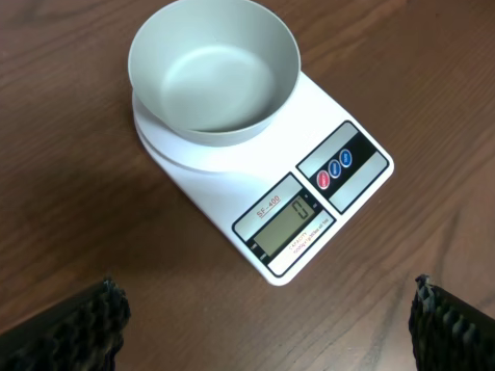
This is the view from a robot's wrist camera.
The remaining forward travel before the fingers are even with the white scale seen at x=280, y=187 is 6.9 inches.
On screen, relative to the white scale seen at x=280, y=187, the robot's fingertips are lower.
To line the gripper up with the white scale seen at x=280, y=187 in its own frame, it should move 0.3 inches to the right and 2.0 inches down.
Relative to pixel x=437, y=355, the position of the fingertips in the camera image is higher.
